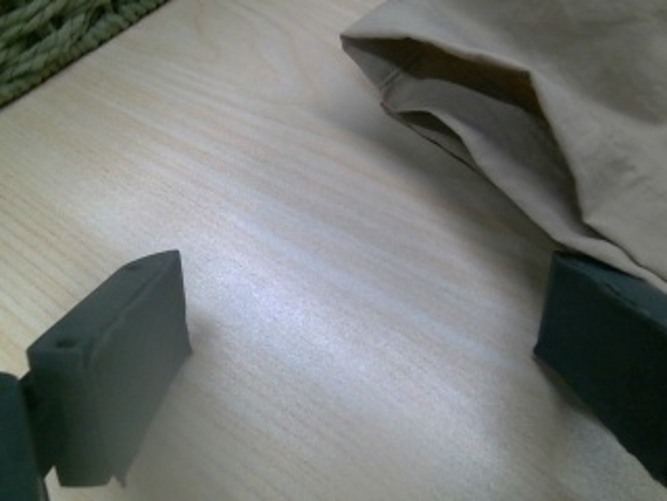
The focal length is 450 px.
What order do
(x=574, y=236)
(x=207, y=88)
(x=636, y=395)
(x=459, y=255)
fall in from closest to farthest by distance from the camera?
(x=636, y=395), (x=574, y=236), (x=459, y=255), (x=207, y=88)

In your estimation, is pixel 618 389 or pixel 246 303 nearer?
pixel 618 389

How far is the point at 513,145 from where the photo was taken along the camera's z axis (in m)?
0.104

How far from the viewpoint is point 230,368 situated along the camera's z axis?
10.2 centimetres

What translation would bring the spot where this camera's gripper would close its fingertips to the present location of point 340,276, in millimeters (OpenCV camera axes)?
(-5, 0, 0)

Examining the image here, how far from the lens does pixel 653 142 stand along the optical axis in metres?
0.105

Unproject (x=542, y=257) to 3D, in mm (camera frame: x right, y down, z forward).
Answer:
(52, 2, 114)

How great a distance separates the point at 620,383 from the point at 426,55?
3.32 inches

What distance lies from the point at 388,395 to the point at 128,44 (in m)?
0.139

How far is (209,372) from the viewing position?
10.1 cm

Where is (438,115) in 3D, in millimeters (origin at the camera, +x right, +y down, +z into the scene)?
(24, -31, 104)

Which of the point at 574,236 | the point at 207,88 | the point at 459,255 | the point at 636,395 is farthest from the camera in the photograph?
the point at 207,88

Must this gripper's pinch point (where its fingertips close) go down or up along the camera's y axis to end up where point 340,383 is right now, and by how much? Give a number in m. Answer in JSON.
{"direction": "down", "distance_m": 0.023}

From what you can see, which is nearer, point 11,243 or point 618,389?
point 618,389

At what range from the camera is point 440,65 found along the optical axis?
0.370ft

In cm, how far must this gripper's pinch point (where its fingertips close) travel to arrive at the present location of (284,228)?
2.4

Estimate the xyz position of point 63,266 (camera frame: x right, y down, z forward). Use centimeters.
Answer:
(-6.8, 0.4, 11.3)

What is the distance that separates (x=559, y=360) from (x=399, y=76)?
7.6 cm

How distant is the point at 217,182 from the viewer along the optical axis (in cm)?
12.5

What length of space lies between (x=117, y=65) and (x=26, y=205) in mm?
56

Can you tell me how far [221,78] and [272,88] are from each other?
1.7 cm

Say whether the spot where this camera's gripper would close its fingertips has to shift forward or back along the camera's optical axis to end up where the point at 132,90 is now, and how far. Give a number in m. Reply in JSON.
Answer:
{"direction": "forward", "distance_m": 0.028}

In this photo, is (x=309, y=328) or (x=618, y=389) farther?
(x=309, y=328)

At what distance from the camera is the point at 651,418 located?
2.61 inches

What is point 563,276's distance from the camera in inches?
3.27

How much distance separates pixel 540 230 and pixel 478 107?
33 millimetres

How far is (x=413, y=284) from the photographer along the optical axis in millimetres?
112
